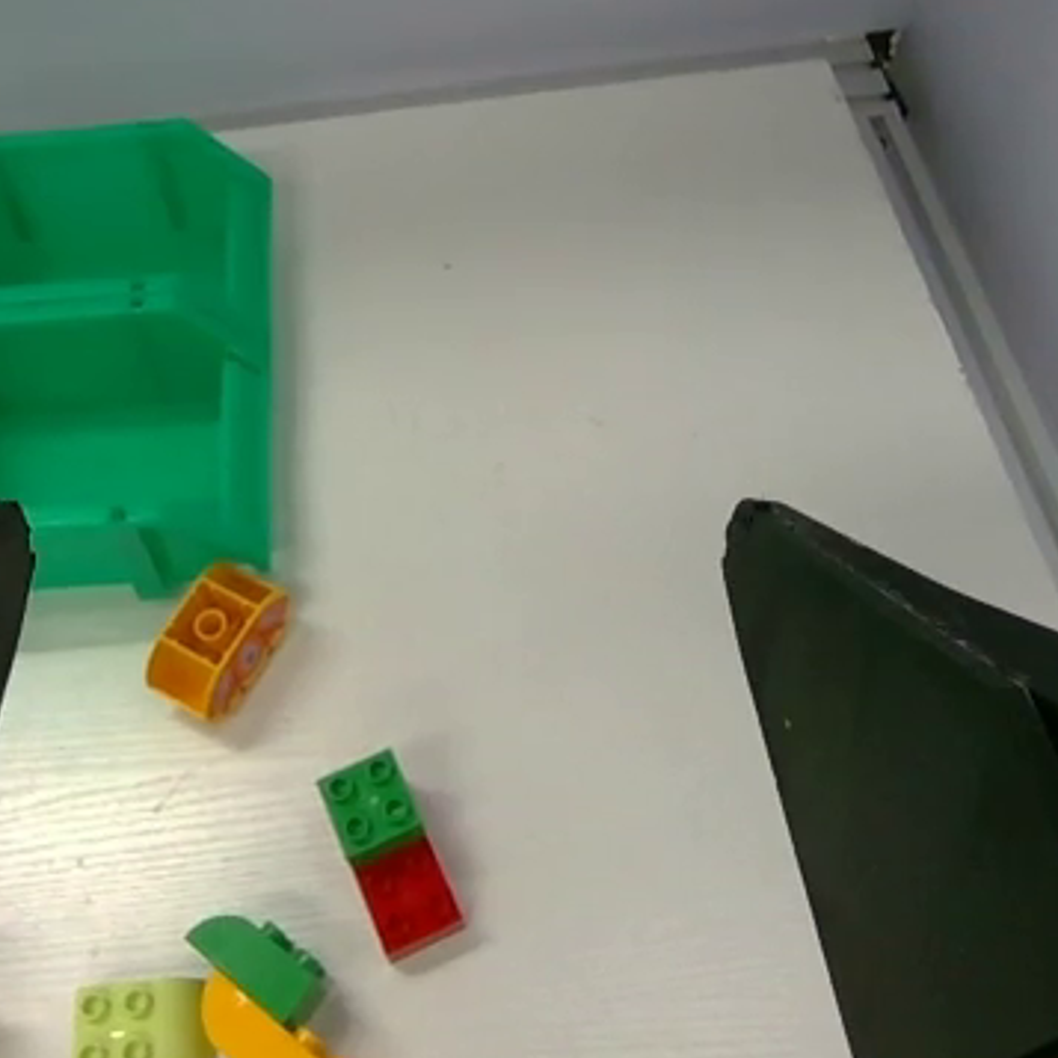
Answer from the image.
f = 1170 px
Can I get the width of the green brick seen at 368,798 in mm? -> around 32 mm
Let me know the depth of the orange-yellow curved brick seen at 244,1032. [mm] -> around 400 mm
